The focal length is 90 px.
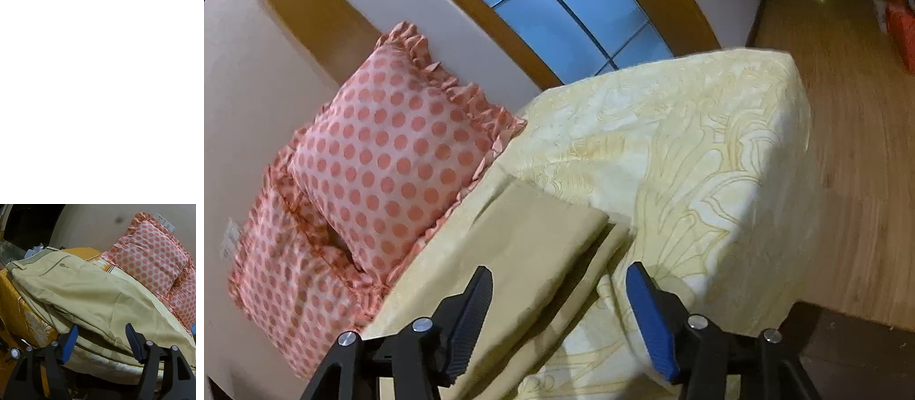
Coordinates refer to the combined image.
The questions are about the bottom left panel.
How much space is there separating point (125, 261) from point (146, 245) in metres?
0.17

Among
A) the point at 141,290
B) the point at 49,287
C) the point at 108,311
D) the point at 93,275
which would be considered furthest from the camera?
the point at 141,290

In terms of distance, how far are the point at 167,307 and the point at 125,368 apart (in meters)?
0.52

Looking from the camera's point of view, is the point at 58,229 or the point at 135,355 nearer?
the point at 135,355

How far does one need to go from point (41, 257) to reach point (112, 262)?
1.269 ft

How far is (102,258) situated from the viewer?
471 mm

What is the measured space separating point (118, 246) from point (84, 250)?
0.718ft

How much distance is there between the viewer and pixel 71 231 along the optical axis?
56.8 centimetres

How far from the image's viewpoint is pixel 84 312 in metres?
0.13

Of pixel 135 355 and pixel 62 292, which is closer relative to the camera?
pixel 135 355

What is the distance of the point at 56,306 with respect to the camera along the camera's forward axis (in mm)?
116

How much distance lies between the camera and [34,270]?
14.8 cm

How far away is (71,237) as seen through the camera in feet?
1.95

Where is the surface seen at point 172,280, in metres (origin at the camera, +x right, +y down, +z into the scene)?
(0.488, -0.142, 0.451)

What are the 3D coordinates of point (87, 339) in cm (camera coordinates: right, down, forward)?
(-1.6, 5.5, 12.6)

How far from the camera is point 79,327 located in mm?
132

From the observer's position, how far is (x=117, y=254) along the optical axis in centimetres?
47.8
